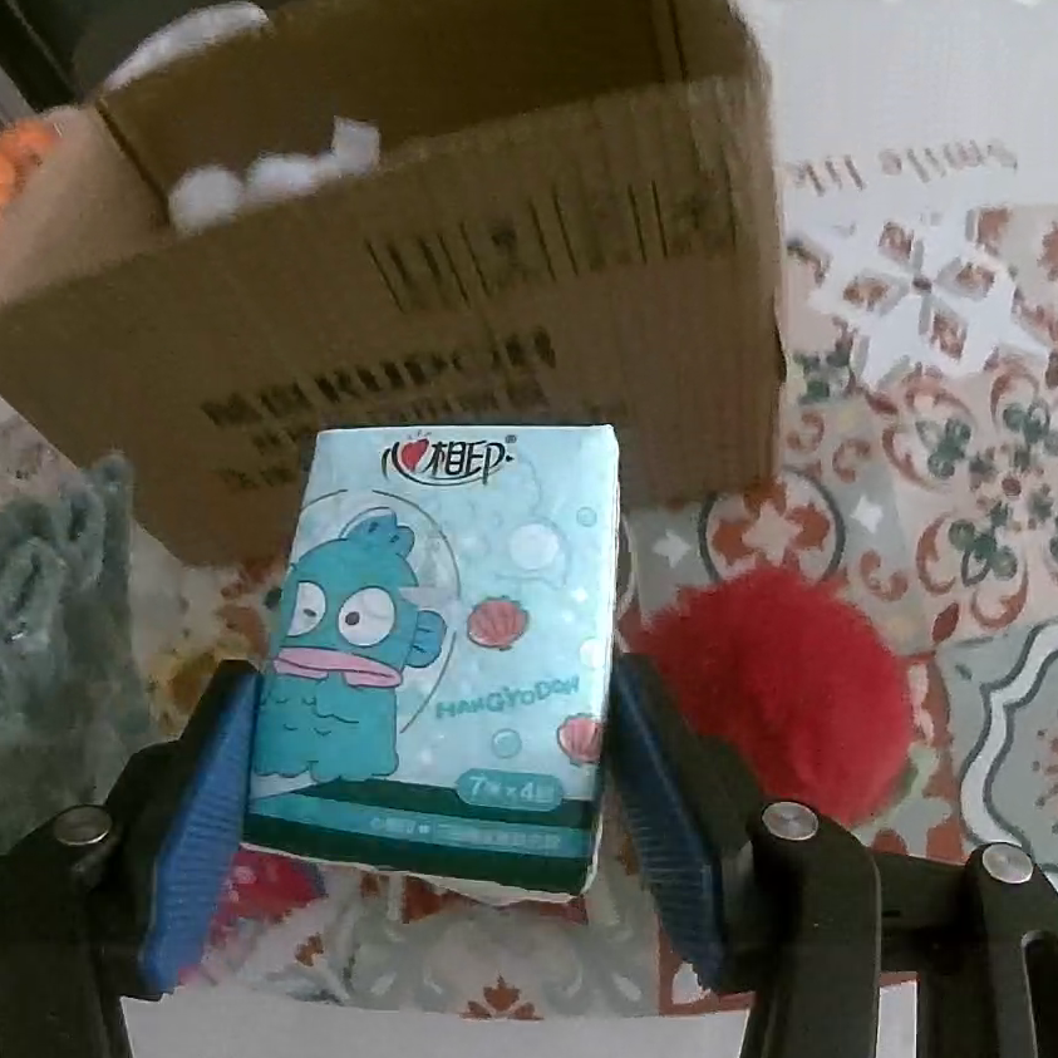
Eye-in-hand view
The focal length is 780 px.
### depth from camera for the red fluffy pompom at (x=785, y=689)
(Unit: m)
The depth is 0.153 metres.

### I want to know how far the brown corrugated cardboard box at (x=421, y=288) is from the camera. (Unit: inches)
7.0 inches, roughly.

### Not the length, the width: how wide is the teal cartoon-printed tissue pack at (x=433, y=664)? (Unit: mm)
50 millimetres or so.

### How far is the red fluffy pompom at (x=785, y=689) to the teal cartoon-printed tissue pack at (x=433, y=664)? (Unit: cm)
Roughly 9.3 centimetres in a straight line.

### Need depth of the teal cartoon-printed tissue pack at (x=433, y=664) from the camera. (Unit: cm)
It's roughly 10.6 centimetres from the lens.

